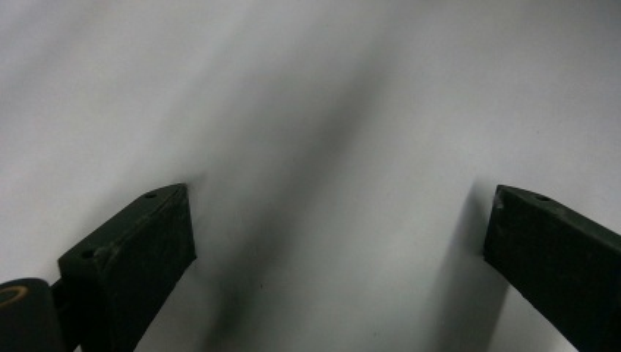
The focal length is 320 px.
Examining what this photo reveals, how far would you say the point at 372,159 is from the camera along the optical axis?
0.346ft

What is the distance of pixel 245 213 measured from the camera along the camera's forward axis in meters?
0.101

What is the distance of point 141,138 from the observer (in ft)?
0.352

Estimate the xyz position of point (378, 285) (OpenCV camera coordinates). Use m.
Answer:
(0.020, 0.033, 0.095)

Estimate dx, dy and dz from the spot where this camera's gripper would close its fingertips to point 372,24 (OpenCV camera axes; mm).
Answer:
(14, -64, 5)

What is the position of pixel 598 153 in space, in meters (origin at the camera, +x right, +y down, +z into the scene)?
(0.097, -0.008, 0.106)

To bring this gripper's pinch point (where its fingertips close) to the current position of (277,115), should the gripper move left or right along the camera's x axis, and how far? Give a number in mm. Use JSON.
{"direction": "left", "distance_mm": 21}

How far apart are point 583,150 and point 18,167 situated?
0.189 metres

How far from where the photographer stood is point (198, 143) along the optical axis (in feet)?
0.350

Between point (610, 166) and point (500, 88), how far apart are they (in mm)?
43

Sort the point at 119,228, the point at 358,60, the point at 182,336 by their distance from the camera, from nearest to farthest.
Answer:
the point at 119,228
the point at 182,336
the point at 358,60

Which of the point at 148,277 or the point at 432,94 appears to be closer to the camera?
the point at 148,277

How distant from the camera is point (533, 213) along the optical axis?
0.071 meters

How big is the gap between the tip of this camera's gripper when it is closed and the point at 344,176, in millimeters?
12

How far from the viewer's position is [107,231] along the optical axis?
2.45 inches

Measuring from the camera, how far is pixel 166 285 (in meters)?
0.073

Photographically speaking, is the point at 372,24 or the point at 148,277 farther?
the point at 372,24

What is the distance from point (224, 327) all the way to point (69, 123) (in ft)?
0.284

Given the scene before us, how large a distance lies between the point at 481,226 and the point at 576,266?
3.3cm

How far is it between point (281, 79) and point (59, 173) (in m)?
0.081

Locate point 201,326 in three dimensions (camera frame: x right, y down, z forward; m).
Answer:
(-0.032, 0.044, 0.093)

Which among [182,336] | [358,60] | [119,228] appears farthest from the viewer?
[358,60]

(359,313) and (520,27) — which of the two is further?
(520,27)

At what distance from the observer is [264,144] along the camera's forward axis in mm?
107

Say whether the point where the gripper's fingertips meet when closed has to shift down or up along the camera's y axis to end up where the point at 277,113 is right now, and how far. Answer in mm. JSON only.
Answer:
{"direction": "up", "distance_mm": 29}

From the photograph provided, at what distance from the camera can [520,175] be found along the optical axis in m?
0.093
